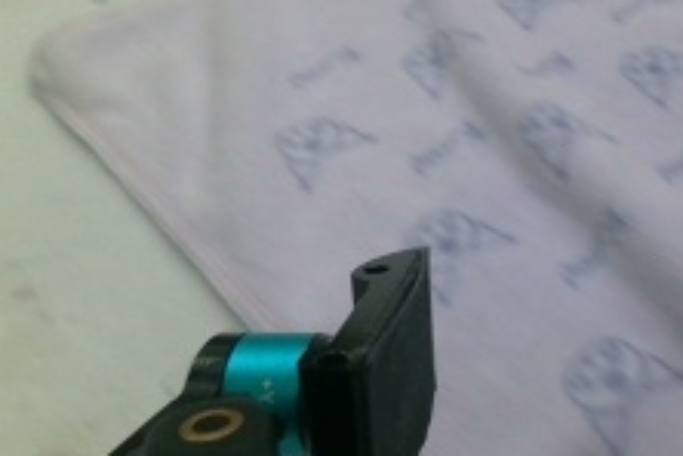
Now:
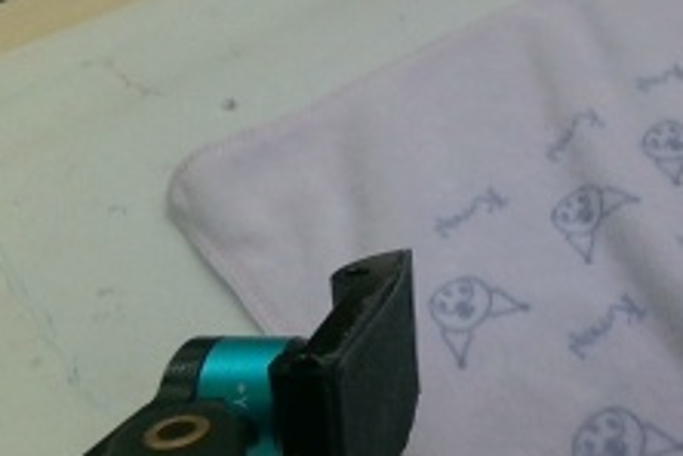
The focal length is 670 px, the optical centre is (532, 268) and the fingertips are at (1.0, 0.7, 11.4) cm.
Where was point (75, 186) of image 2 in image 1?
out of view
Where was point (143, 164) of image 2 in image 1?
[7, 52]
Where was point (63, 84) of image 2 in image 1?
out of view
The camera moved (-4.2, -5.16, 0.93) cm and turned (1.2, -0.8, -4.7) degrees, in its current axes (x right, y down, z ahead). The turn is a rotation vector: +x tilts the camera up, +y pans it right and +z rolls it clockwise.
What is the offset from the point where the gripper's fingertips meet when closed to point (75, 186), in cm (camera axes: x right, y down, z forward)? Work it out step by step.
Match in image 1: out of view, so can't triangulate
Depth ≈ 22.8 cm
Right of the camera = (x − centre x) × depth ÷ focal length = (75 − 532) × 22.8 ÷ 670 = -15.6 cm
Down from the camera = (y − centre y) × depth ÷ focal length = (186 − 268) × 22.8 ÷ 670 = -2.8 cm
From the fingertips = (right, down, depth) − fingertips = (-15.6, -2.8, 22.8) − (1.0, 0.7, 11.4) = (-16.6, -3.5, 11.4) cm
Between the fingers? no
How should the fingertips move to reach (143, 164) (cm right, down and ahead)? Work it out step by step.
Match in image 1: (7, 52)
Lens distortion: small
With the camera's turn undone = (7, 52) rotated by (-1.2, 0.8, 4.7) degrees = (44, 29)
Disparity in y = 29 − 164 = -135 px
Pixels from centre = 29 − 268 = -239 px
Depth = (focal length × move down − pixels from centre × move ahead) ÷ disparity = (670 × (-5.16) − (-239) × 0.93) ÷ (-135) = (-3457.2 − (-222.27)) ÷ (-135) = -3234.93 ÷ (-135) = 24.0 cm
Right of the camera ≈ -14.1 cm
Down from the camera ≈ -3.7 cm
From the fingertips = (right, down, depth) − fingertips = (-14.1, -3.7, 24.0) − (1.0, 0.7, 11.4) = (-15.1, -4.4, 12.6) cm
Between the fingers? no
